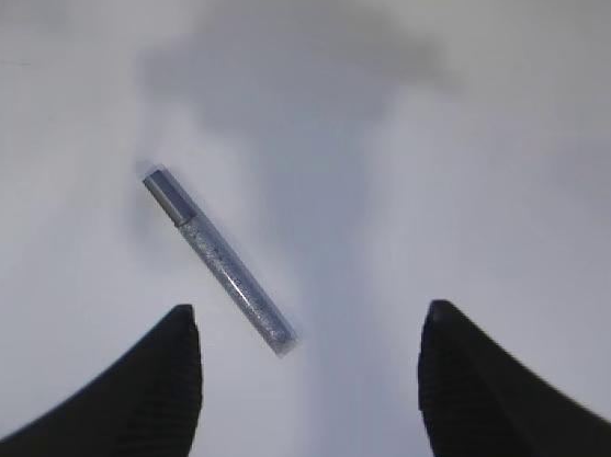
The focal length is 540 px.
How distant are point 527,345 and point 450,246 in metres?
0.084

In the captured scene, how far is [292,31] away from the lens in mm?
303

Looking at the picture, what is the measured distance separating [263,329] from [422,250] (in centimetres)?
10.8

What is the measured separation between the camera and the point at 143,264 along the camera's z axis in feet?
1.023

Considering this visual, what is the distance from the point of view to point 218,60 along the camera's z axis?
301mm

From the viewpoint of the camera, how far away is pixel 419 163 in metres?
0.323

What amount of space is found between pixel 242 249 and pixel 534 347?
198 mm

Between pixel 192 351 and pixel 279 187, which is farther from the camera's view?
pixel 279 187

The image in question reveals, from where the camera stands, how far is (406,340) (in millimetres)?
338

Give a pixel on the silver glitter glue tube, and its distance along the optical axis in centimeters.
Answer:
(218,262), 30.6 centimeters

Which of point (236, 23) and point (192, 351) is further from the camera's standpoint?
point (236, 23)

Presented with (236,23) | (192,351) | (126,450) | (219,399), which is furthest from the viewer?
(219,399)

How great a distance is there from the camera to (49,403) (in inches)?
12.45

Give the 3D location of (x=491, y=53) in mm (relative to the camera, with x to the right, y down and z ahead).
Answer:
(112, -105, 319)

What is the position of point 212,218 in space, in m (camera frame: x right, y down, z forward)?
(-0.054, -0.006, 0.313)

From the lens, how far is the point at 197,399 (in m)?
0.115

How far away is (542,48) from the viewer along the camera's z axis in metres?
0.323

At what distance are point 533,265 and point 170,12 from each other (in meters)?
0.265
